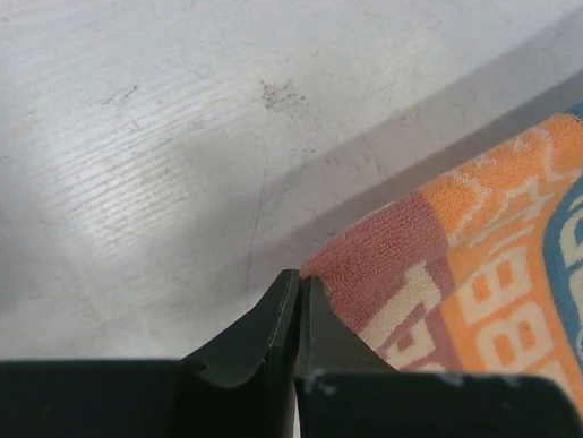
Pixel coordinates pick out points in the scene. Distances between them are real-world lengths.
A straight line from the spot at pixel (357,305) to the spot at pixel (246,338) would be 7.2 centimetres long.
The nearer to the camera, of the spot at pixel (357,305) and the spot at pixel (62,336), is the spot at pixel (357,305).
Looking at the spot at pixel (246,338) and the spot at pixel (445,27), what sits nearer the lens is the spot at pixel (246,338).
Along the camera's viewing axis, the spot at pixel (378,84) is 20.6 centimetres out.
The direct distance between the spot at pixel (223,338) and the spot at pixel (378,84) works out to 15.5 centimetres.
